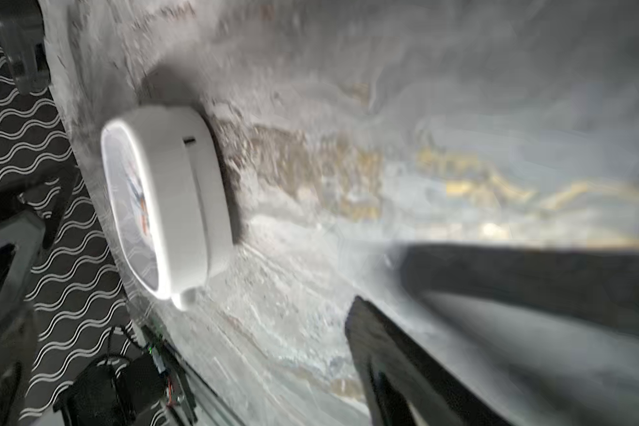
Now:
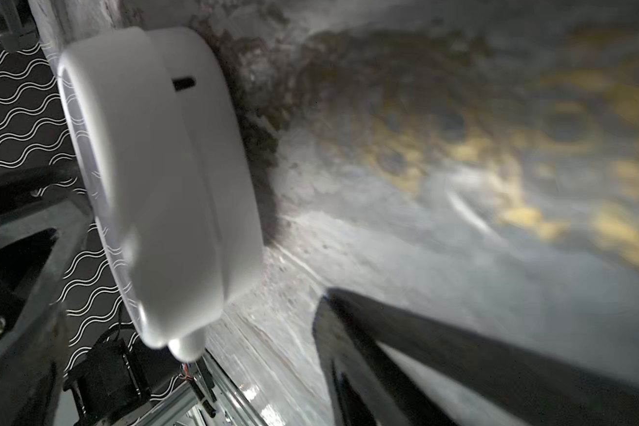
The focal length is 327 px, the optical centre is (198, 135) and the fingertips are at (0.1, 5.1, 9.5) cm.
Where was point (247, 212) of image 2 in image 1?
[223, 221]
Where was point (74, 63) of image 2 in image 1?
[129, 128]
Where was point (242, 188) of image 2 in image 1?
[221, 205]
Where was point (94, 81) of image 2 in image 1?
[145, 141]
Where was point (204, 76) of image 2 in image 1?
[201, 137]
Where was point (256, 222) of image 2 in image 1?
[228, 228]
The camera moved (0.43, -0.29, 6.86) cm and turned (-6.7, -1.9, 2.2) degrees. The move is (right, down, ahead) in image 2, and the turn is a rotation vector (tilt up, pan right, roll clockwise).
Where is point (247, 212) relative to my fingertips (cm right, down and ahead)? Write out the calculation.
Same point in image 1: (223, 221)
Lens distortion: small, but non-square pixels can throw off triangulation
Estimated depth ≈ 9.3 cm
Right of the camera ≈ 1.4 cm
Down from the camera ≈ 2.0 cm
From the fingertips = (right, down, depth) − fingertips = (1.4, 2.0, 9.3) − (0.1, 5.1, 9.5) = (1.3, -3.1, -0.2) cm
Would closing now pinch that exact spot? no
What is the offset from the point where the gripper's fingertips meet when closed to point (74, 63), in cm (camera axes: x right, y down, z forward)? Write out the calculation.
Same point in image 1: (129, 128)
Lens distortion: small
Without the rotation = (129, 128) rotated by (6.7, 1.9, -2.2) degrees = (139, 92)
Shift in x = 139 − 74 = 65 px
Pixels from centre = 139 − 198 = -59 px
Depth = (focal length × move right − pixels from centre × move ahead) / shift = (327 × 0.43 − (-59) × 6.86) / 65 = (140.61 − (-404.74)) / 65 = 545.35 / 65 = 8.4 cm
Right of the camera ≈ -3.2 cm
Down from the camera ≈ -1.7 cm
From the fingertips = (right, down, depth) − fingertips = (-3.2, -1.7, 8.4) − (0.1, 5.1, 9.5) = (-3.3, -6.8, -1.1) cm
Would closing now pinch that exact spot? no
